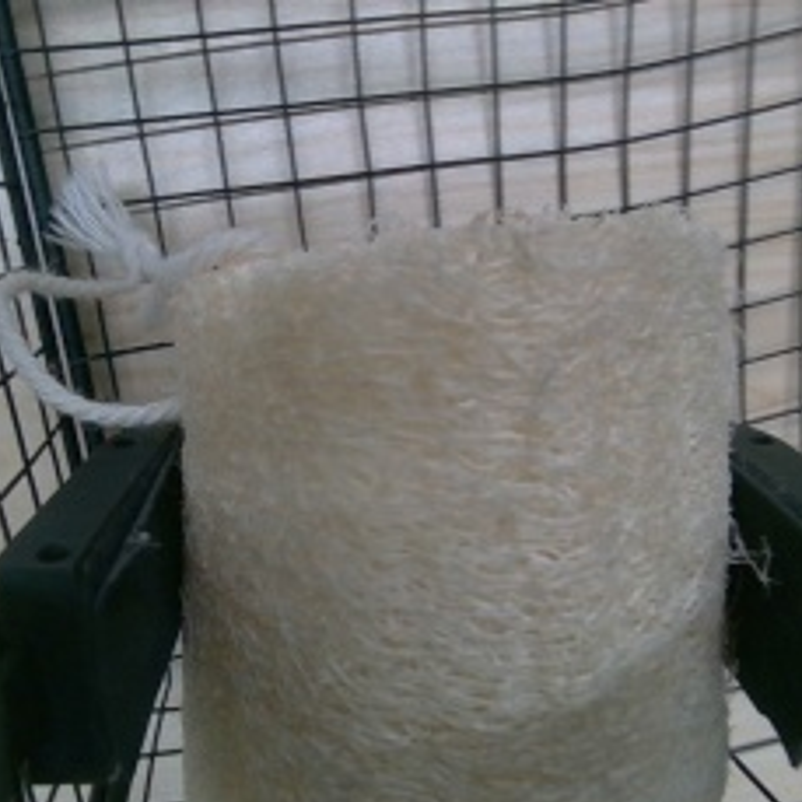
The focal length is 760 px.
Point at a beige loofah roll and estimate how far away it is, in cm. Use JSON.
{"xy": [457, 390], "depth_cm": 6.3}
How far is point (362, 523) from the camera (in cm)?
6.7
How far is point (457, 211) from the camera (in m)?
0.146
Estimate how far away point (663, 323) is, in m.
0.068
